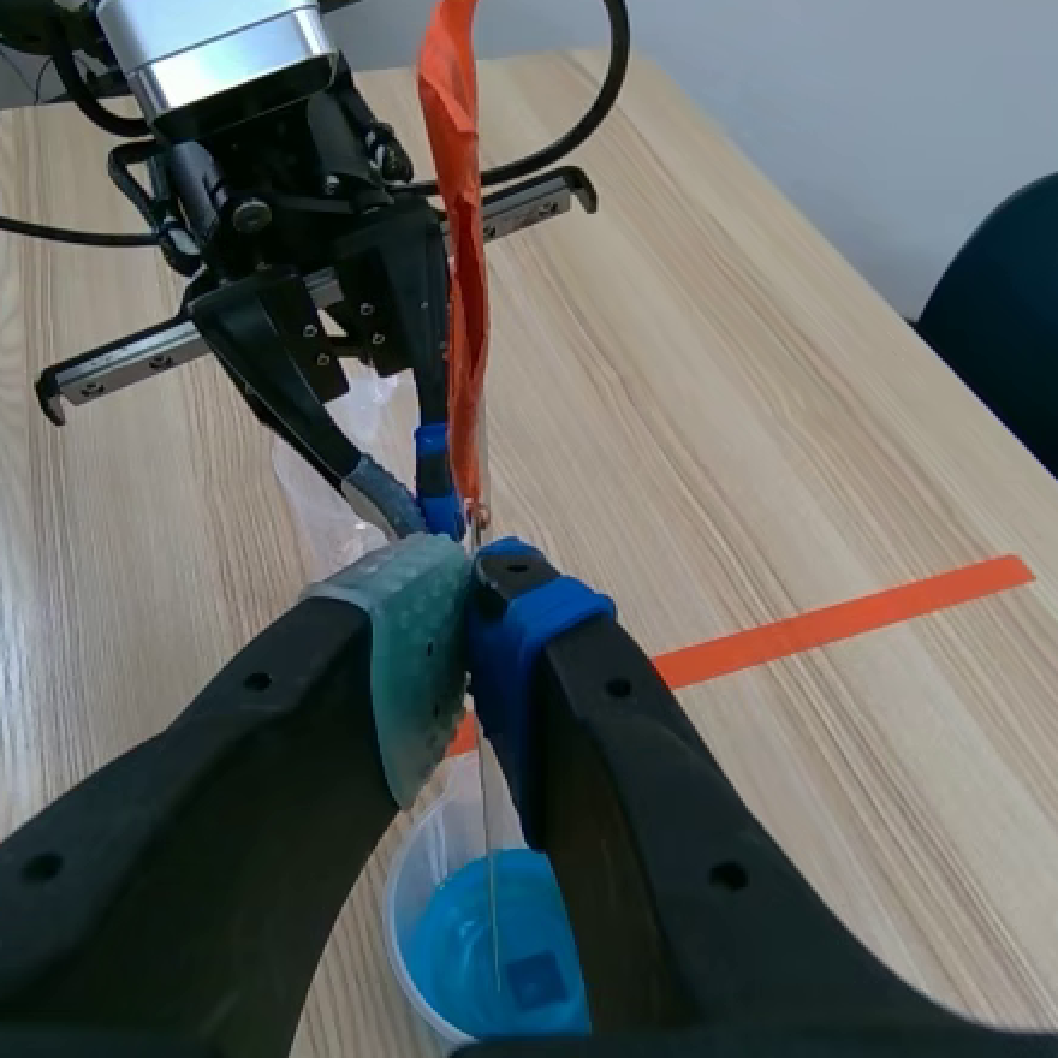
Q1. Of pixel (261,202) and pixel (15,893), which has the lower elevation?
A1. pixel (261,202)

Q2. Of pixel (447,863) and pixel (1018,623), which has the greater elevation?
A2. pixel (447,863)

